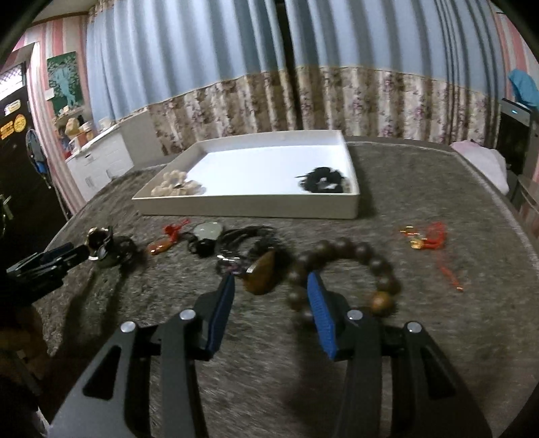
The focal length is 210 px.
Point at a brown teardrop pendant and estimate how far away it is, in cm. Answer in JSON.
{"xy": [257, 279], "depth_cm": 16.7}
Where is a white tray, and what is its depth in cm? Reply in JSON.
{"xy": [246, 175], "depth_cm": 34.4}
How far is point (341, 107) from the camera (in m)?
1.264
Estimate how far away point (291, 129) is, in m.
1.403
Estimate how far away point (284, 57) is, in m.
1.077
